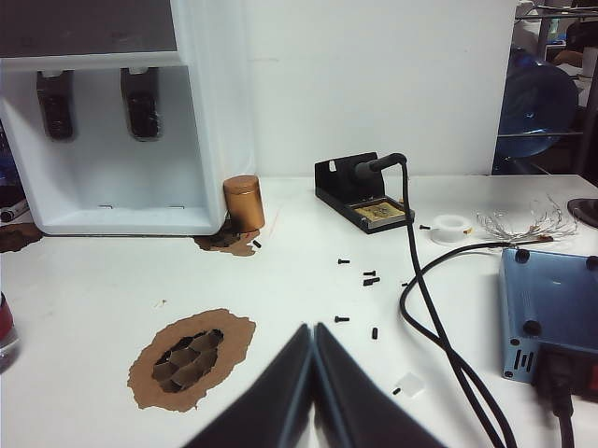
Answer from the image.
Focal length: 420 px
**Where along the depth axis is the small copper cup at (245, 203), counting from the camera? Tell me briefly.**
56.2 centimetres, roughly.

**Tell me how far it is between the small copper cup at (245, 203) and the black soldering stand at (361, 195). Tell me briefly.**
Best guess: 17.0 centimetres.

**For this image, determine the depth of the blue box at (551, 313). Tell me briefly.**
It's roughly 33.7 centimetres from the lens.

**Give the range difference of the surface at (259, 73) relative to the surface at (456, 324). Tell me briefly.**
Around 31.1 centimetres deeper.

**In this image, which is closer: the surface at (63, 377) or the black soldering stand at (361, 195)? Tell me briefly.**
The closer one is the surface at (63, 377).

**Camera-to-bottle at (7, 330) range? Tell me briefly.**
Somewhere near 35.1 centimetres.

